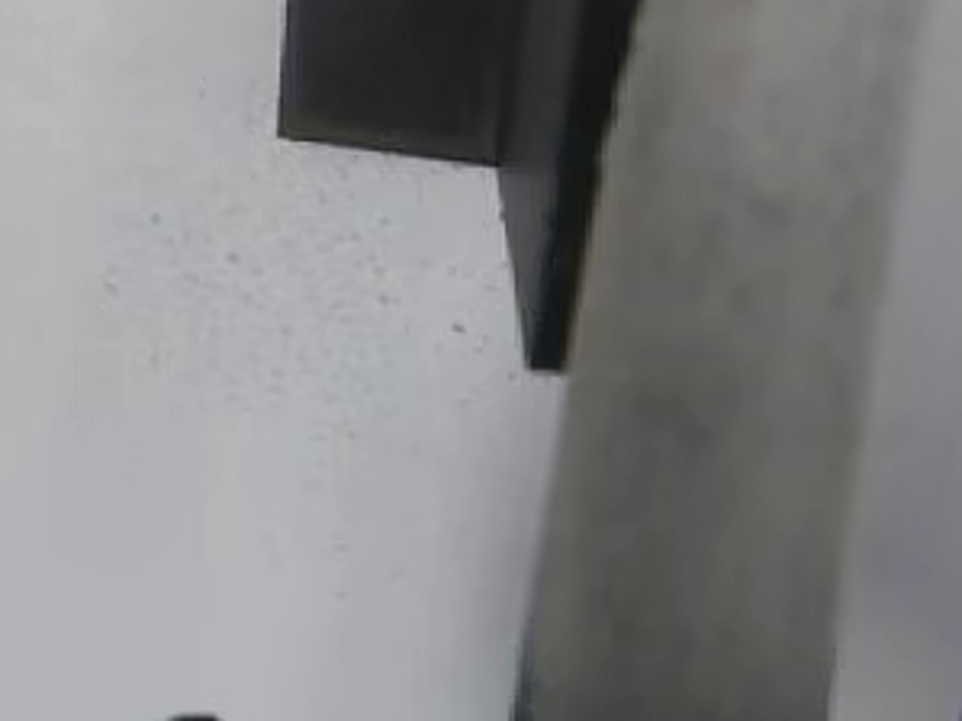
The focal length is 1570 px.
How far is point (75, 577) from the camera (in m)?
0.231
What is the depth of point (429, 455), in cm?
23.0
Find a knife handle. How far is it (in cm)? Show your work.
Location: (693, 568)
Edges: (543, 544), (835, 591)
Size in the image = sqrt((835 - 543)^2 + (591 - 544)^2) = 296 px
Real size ≈ 1.7 cm
Distance from the camera = focal length * real size / size in the image = 1570 * 1.7 / 296 = 9.0 cm
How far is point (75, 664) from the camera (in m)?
0.236
